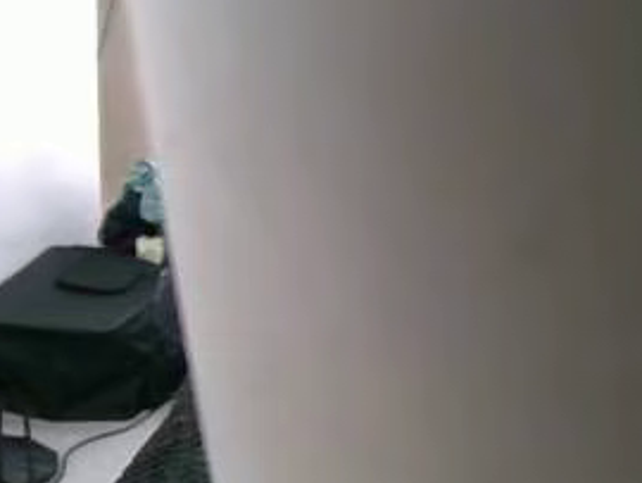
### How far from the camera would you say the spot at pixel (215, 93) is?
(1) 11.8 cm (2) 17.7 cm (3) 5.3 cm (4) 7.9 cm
(3) 5.3 cm

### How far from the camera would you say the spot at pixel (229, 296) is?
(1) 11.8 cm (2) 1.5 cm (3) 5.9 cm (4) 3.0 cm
(3) 5.9 cm

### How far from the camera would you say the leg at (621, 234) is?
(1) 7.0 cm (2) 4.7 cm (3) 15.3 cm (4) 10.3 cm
(2) 4.7 cm

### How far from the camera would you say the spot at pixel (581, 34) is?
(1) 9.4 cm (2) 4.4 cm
(2) 4.4 cm

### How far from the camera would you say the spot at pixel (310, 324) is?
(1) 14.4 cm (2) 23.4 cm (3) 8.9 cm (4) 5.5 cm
(4) 5.5 cm

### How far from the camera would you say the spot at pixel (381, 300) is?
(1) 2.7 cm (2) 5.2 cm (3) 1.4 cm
(2) 5.2 cm

